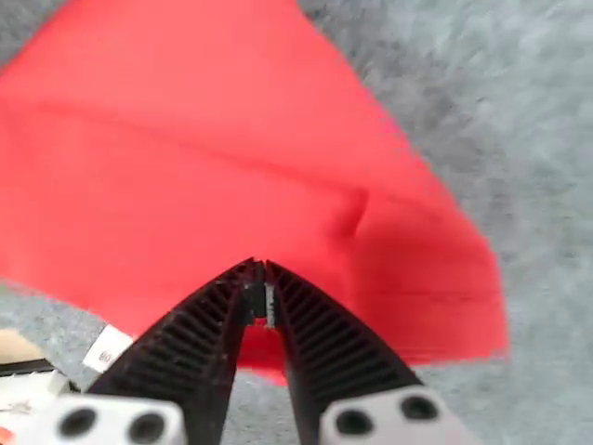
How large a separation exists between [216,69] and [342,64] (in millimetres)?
42

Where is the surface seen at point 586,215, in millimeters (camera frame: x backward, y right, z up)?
(-156, 106, 3)

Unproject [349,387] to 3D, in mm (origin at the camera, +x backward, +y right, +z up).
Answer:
(-84, 10, -32)

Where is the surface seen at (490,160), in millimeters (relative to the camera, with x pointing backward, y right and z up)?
(-149, 68, 22)

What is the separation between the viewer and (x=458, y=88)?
0.447ft

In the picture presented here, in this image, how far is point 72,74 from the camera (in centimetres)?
14.6

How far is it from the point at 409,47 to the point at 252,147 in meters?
0.06

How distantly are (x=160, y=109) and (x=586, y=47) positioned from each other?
0.14m

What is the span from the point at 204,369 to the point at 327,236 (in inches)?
3.41

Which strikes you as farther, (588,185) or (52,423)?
(588,185)

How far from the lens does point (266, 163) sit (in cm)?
15.7

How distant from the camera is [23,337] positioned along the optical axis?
230mm

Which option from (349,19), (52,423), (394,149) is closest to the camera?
(52,423)

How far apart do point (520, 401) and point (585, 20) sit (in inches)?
7.15

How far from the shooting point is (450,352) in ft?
0.62

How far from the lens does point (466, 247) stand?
0.550ft

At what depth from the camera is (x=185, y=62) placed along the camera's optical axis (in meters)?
0.14

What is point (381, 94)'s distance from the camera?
0.459 feet

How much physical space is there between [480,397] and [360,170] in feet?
0.48

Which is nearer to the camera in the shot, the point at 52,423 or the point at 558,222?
the point at 52,423

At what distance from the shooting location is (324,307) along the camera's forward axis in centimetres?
10.9

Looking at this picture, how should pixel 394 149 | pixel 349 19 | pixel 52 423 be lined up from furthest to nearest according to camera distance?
1. pixel 394 149
2. pixel 349 19
3. pixel 52 423

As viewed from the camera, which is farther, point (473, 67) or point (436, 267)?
point (436, 267)
